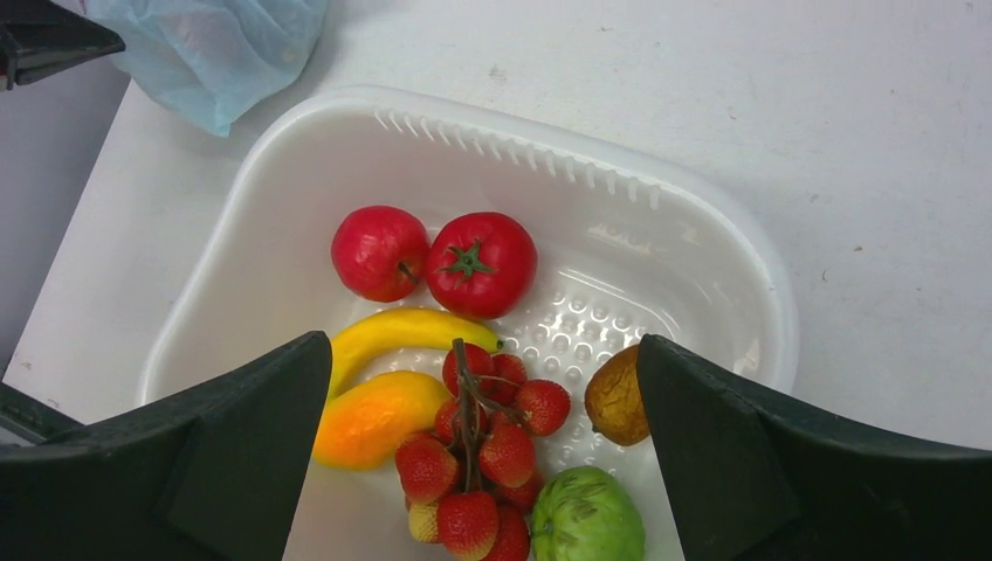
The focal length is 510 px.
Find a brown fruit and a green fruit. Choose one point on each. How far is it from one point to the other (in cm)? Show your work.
Brown fruit: pixel (615, 395), depth ≈ 33.0 cm
Green fruit: pixel (585, 514), depth ≈ 29.6 cm
Gap across the image ≈ 6.8 cm
Depth gap = 33.0 − 29.6 = 3.4 cm
Straight-line distance = √(gap across the image² + depth gap²) = √(6.8² + 3.4²) = 7.6 cm
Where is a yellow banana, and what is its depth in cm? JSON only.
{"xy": [404, 333], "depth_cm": 39.9}
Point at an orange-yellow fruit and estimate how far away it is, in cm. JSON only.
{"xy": [374, 416], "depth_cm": 36.5}
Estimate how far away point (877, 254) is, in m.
0.345
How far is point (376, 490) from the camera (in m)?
0.410
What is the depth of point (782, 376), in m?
0.219
